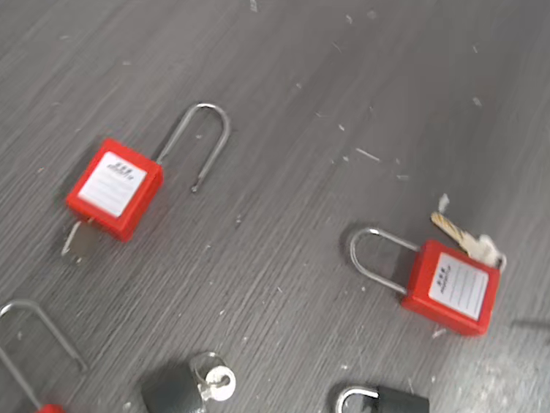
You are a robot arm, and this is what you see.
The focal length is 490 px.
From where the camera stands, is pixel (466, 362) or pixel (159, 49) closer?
pixel (466, 362)
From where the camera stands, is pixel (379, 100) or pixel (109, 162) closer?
pixel (109, 162)
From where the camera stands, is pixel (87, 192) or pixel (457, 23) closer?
pixel (87, 192)
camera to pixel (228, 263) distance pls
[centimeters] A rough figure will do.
30
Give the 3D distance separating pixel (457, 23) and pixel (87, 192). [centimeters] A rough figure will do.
30
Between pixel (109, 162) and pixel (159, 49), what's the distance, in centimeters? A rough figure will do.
10
